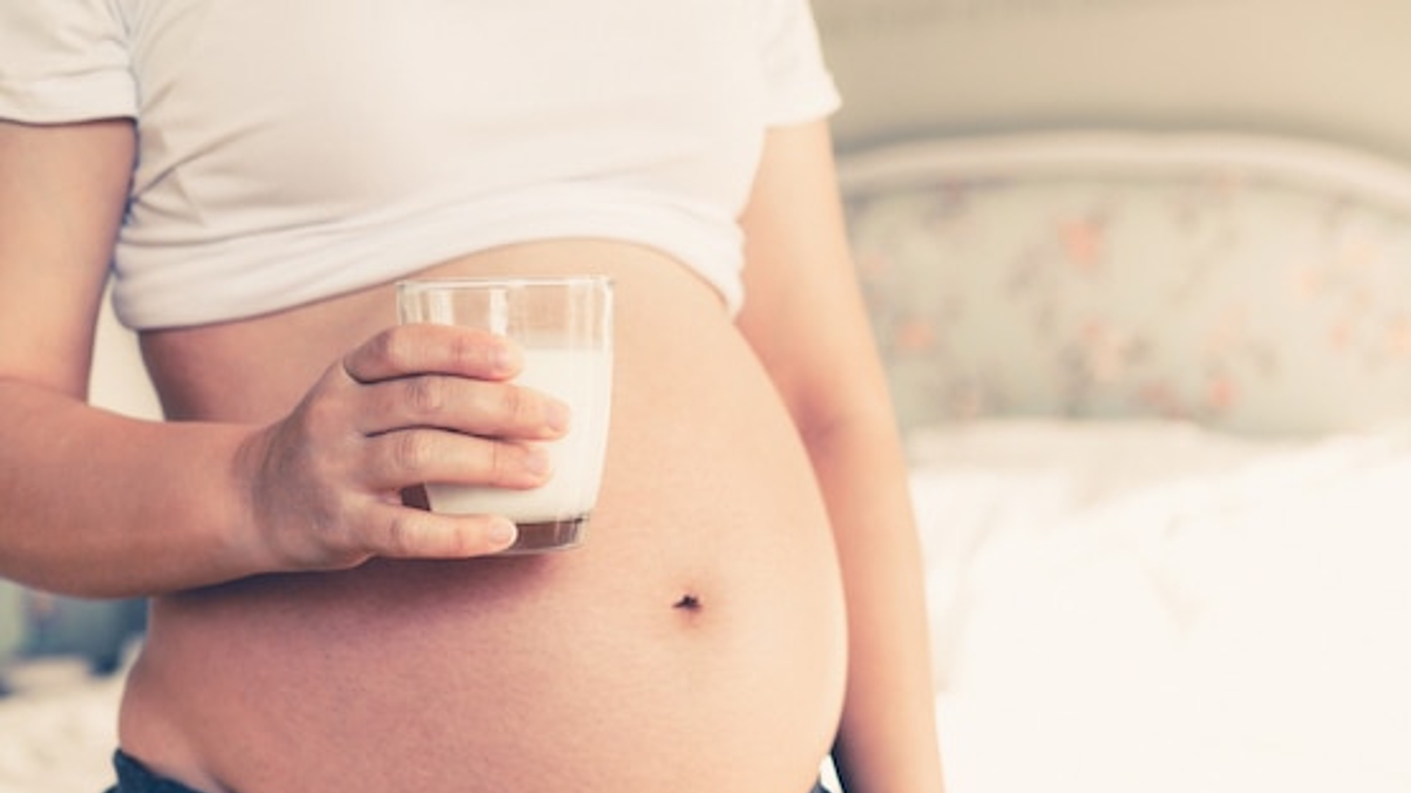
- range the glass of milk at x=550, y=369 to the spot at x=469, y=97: 234 mm
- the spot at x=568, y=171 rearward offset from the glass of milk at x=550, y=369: 220 mm
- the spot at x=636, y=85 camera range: 1061 mm
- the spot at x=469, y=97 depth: 1014 mm
